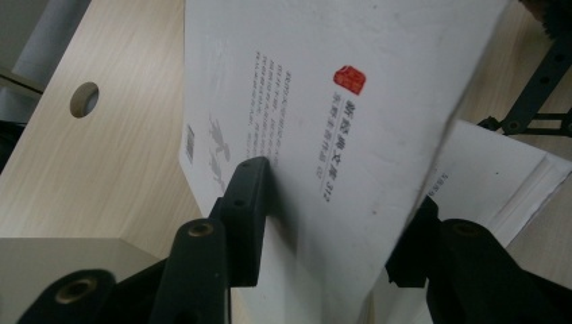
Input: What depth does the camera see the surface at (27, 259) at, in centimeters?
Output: 19.6 centimeters.
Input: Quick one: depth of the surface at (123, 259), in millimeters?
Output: 259 millimeters.
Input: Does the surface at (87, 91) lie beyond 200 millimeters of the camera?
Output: Yes.
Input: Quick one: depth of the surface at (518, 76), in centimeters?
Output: 22.1 centimeters.
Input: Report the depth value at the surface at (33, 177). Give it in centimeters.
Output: 36.9 centimeters.
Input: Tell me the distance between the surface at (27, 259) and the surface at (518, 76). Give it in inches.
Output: 14.8 inches.
